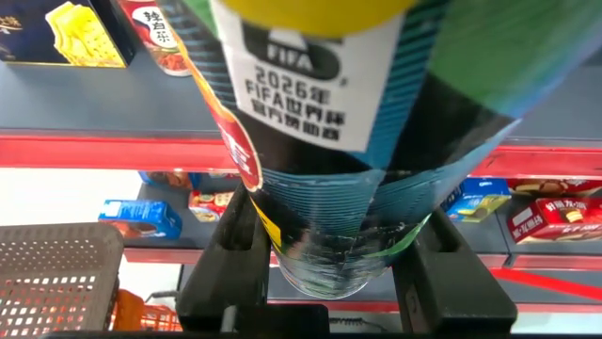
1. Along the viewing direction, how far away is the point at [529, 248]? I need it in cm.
Around 67.3cm.
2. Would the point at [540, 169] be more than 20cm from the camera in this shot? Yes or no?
yes
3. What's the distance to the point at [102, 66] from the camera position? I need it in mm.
Roughly 366mm.
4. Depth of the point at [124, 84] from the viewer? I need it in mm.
The depth is 343mm.
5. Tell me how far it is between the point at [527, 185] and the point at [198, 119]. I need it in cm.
The distance is about 73.4cm.
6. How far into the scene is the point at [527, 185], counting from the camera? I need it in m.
About 0.696m from the camera.
